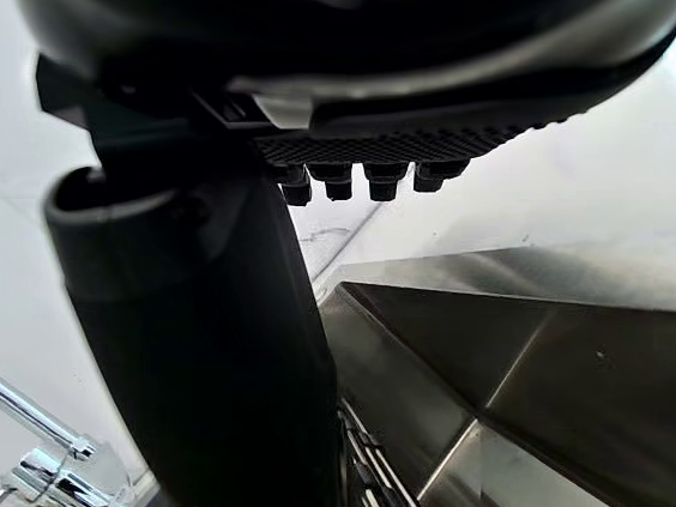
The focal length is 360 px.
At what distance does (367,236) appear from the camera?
1.802ft

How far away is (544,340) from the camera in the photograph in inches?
8.84

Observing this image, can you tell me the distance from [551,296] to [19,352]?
57.0 centimetres

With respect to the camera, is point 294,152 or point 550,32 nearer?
point 550,32

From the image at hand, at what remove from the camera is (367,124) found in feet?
0.186

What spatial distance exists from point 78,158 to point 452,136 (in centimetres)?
55.4

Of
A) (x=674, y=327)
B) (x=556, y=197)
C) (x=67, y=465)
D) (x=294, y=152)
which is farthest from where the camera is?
(x=67, y=465)

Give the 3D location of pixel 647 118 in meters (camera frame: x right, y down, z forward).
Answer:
(0.160, -0.070, 0.183)

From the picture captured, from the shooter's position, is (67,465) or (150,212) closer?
(150,212)

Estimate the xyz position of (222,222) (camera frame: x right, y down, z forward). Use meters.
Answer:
(-0.016, -0.004, 0.051)

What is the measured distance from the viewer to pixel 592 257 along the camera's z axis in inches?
3.81

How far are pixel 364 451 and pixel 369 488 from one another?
11mm

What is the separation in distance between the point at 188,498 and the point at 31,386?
1.746 feet

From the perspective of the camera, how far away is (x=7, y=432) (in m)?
0.434

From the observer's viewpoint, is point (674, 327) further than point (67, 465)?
No

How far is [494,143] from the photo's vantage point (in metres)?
0.067

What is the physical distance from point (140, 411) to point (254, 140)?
0.147 ft

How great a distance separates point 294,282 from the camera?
2.44 inches

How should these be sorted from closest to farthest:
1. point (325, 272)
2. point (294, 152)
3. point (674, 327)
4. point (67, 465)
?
point (294, 152) → point (674, 327) → point (67, 465) → point (325, 272)

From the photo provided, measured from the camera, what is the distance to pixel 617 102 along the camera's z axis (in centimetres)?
20.7

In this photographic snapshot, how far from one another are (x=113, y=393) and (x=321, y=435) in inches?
1.33

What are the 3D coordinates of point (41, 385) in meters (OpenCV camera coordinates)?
(-0.358, 0.159, 0.448)

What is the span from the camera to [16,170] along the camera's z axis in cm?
46.7
